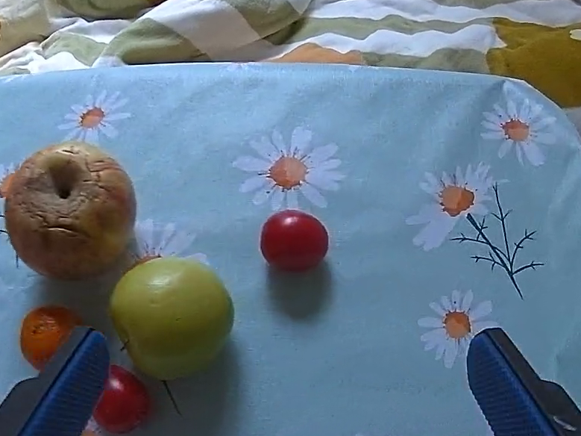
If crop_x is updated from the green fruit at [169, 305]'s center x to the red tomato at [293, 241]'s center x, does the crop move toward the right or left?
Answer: right
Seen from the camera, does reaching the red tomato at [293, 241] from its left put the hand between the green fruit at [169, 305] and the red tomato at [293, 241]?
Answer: yes
